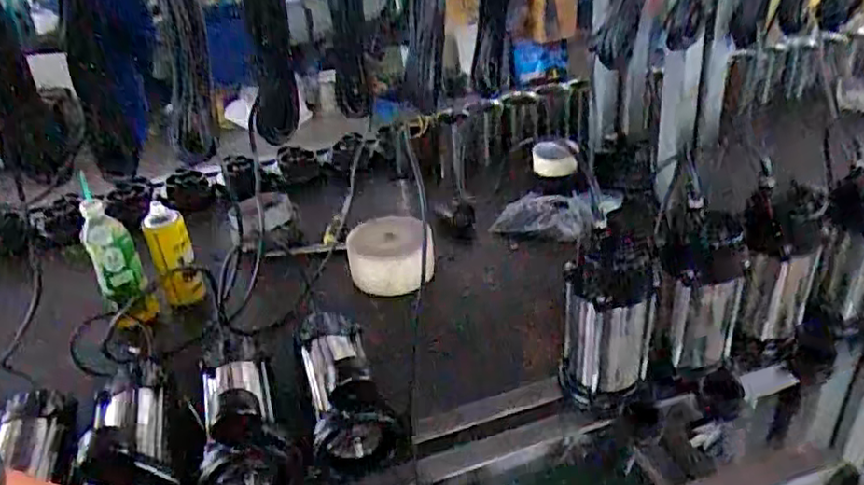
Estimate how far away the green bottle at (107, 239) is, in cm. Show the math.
Endpoints: (79, 171), (130, 298)
Physical span ≈ 22.1 cm
Span in the image = √((130 - 79)² + (298 - 171)²) = 137 px
Focal length ≈ 650 px
Depth = focal length × physical span / span in the image = 650 × 22.1 / 137 = 104.9 cm
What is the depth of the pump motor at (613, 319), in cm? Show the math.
Endpoints: (608, 228), (597, 410)
Physical span ≈ 24.1 cm
Span in the image = √((608 - 597)² + (410 - 228)²) = 182 px
Depth = focal length × physical span / span in the image = 650 × 24.1 / 182 = 86.1 cm
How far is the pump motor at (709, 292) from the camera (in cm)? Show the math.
Endpoints: (700, 209), (703, 373)
Physical span ≈ 21.5 cm
Span in the image = √((703 - 700)² + (373 - 209)²) = 164 px
Depth = focal length × physical span / span in the image = 650 × 21.5 / 164 = 85.2 cm
